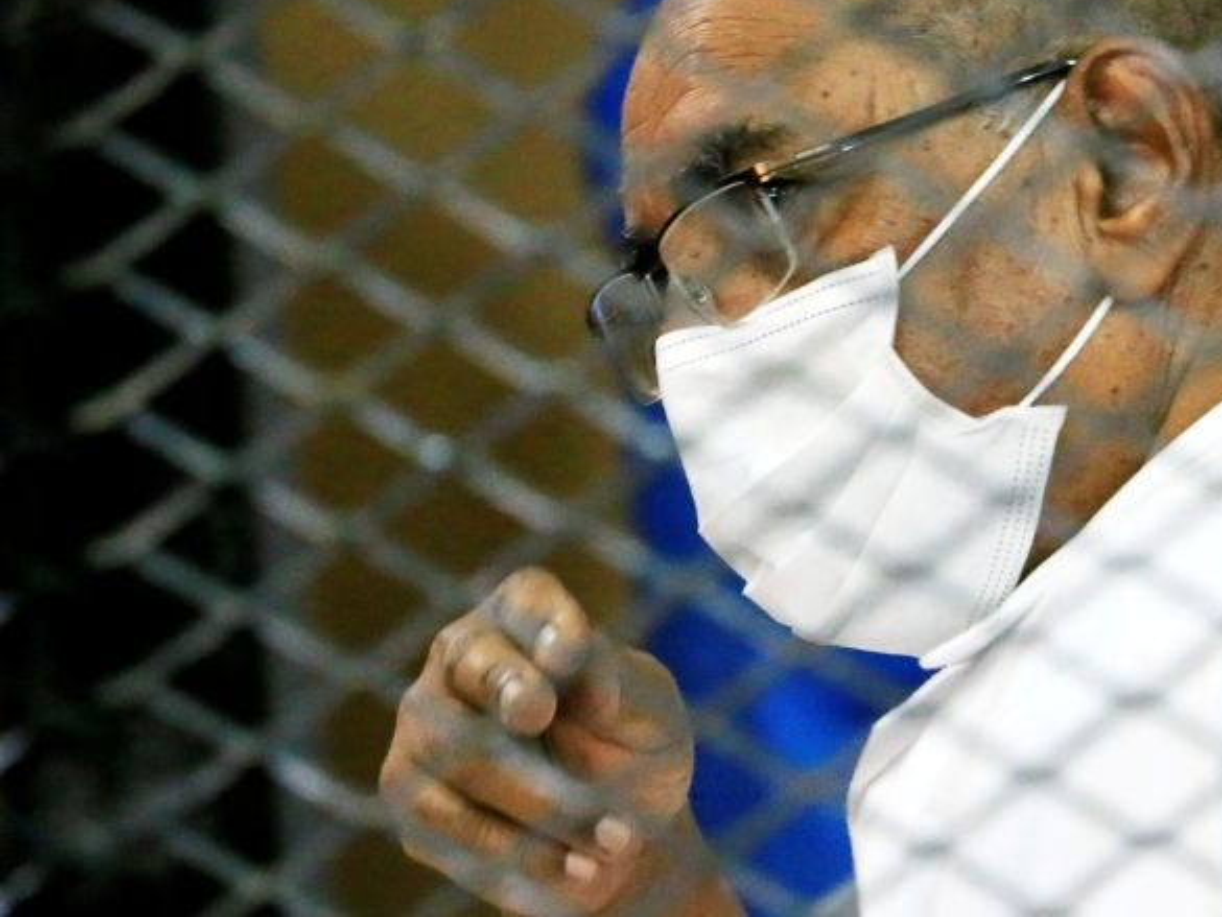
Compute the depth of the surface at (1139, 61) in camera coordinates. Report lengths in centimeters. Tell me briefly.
112.7 centimetres, roughly.
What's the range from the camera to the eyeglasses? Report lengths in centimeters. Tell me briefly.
Depth: 114.5 centimetres.
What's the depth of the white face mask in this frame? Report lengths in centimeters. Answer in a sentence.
I'd estimate 117.3 centimetres.
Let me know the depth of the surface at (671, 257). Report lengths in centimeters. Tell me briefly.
Roughly 117.5 centimetres.
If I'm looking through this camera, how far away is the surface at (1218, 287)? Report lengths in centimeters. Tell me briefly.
121.6 centimetres from the camera.
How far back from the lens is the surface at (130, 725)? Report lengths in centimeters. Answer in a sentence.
The depth is 91.6 centimetres.
